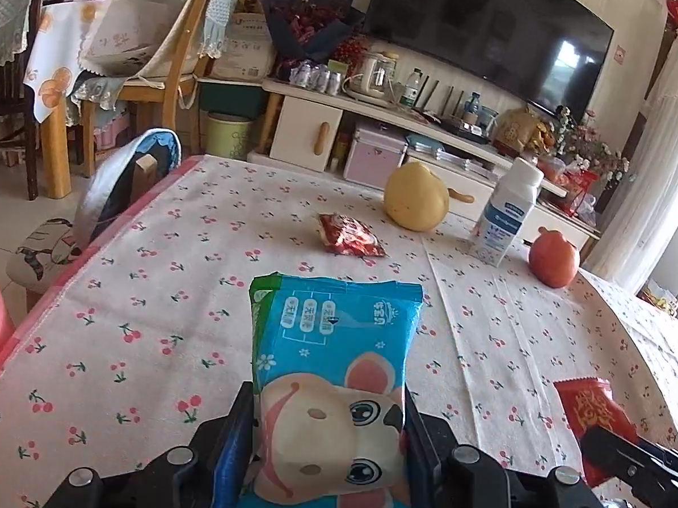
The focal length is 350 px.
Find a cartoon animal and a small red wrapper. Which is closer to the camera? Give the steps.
Cartoon animal: pixel (328, 446), depth ~ 9.1 cm
Small red wrapper: pixel (349, 227), depth ~ 31.1 cm
Comparison: 9.1 < 31.1
Closer to the camera: cartoon animal
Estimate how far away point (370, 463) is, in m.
0.09
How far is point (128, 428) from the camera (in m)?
0.15
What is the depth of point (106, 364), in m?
0.17
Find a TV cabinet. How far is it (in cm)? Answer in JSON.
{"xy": [386, 118], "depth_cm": 124.6}
